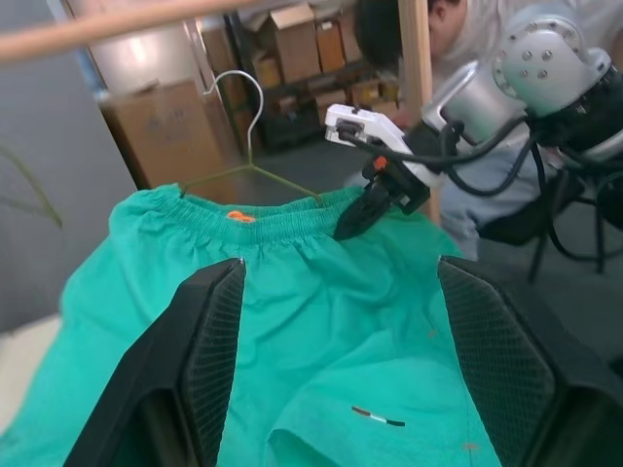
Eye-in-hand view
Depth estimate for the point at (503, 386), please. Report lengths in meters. Approx. 0.07 meters
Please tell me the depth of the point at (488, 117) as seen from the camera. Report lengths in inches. Approx. 12 inches
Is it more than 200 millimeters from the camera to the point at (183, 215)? Yes
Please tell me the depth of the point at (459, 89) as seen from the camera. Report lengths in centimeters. Approx. 30 centimeters
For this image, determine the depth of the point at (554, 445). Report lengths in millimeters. Approx. 62 millimeters
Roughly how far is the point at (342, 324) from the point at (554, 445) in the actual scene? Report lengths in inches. Approx. 11 inches
